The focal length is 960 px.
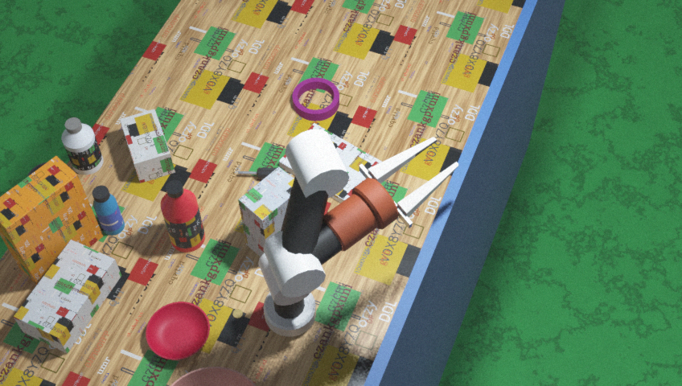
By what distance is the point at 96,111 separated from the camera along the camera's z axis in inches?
125.20

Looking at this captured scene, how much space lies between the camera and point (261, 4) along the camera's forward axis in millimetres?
2180

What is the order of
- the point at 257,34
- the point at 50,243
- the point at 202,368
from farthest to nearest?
the point at 257,34 > the point at 50,243 > the point at 202,368

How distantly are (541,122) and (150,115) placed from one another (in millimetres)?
1599

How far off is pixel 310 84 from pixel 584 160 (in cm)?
132.9

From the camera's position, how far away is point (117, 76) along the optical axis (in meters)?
3.26

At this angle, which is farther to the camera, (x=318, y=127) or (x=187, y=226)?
(x=318, y=127)

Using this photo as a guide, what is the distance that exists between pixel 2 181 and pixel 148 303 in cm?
147.6

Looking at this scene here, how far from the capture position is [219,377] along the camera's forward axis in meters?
1.63

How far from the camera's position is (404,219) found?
1459mm

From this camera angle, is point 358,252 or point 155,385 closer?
point 155,385

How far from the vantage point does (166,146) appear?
187.4cm

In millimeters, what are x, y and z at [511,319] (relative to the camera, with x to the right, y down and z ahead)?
(488, 362, 2740)

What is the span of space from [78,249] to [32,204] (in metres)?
0.15

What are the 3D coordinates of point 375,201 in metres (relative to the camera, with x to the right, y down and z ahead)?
(0.051, 0.013, 1.435)

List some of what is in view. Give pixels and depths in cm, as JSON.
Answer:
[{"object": "box", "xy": [68, 296], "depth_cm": 169.7}]

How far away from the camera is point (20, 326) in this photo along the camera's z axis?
170.7 centimetres

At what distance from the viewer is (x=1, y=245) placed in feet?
9.50
